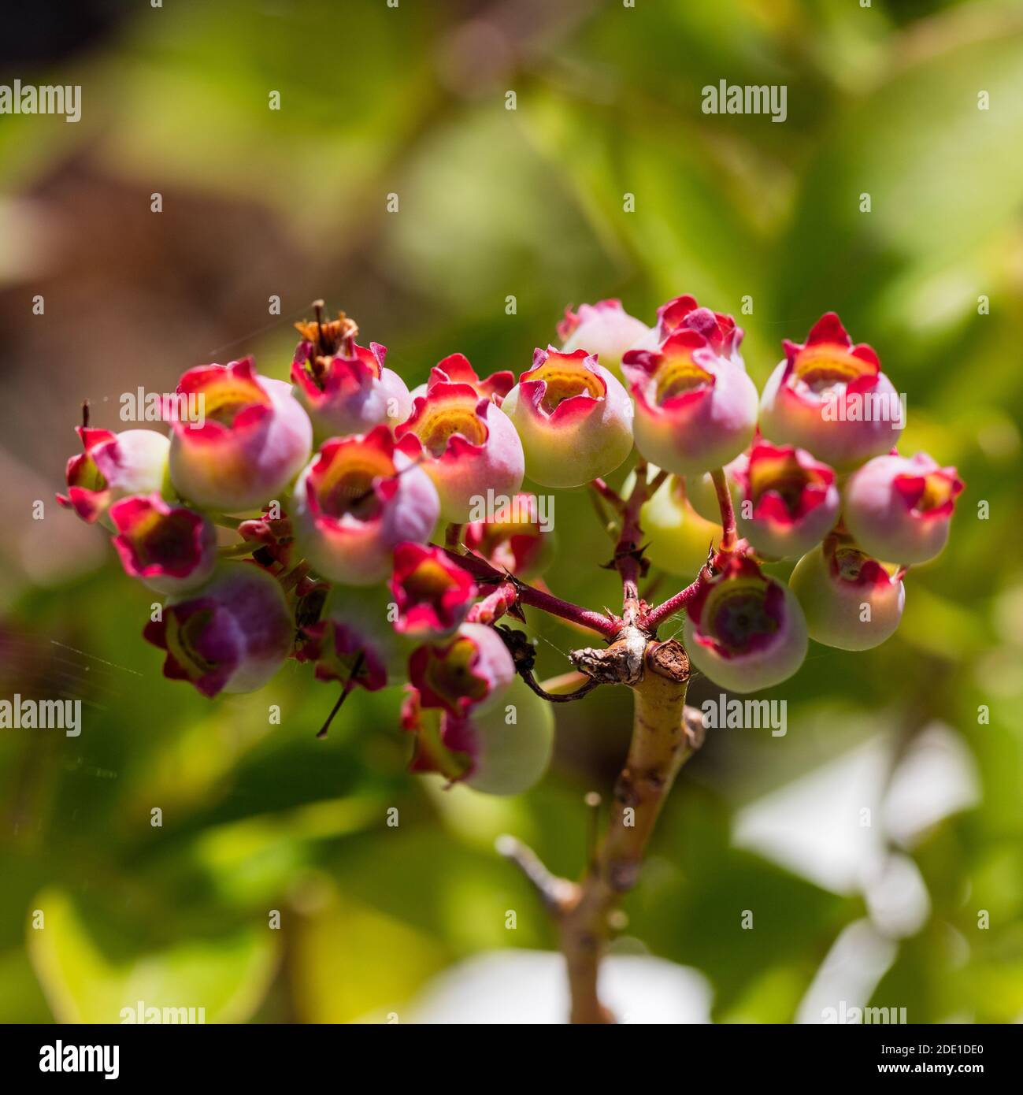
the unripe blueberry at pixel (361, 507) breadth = 1.0 cm
